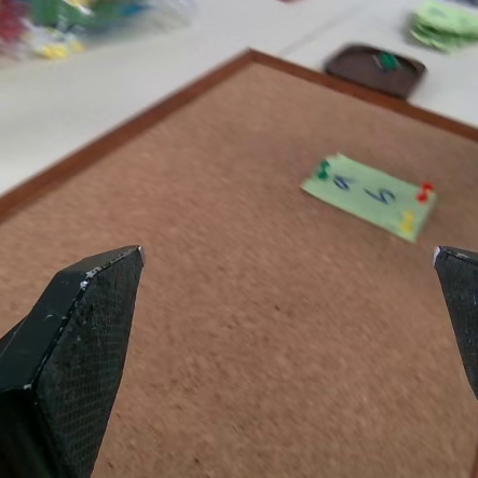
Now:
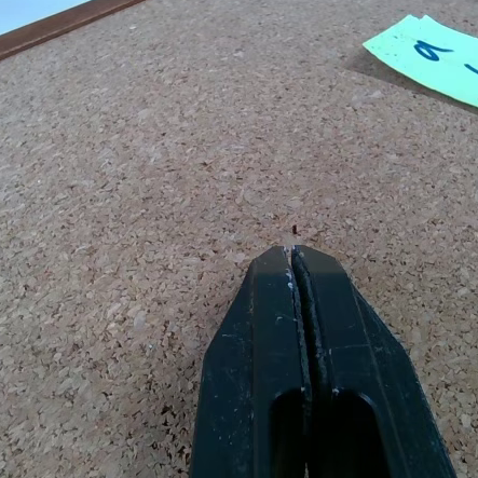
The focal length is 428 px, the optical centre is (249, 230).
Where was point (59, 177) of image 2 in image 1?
hidden
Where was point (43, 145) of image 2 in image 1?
hidden
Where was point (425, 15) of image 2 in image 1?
[341, 147]
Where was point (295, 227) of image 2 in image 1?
[275, 306]
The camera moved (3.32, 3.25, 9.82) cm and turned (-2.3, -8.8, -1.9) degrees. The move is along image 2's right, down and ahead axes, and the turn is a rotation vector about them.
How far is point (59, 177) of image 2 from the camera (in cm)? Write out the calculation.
Same point in image 1: hidden, so can't triangulate
Estimated depth ≈ 13.7 cm
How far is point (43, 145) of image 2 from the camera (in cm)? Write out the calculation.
Same point in image 1: hidden, so can't triangulate
Estimated depth ≈ 14.8 cm
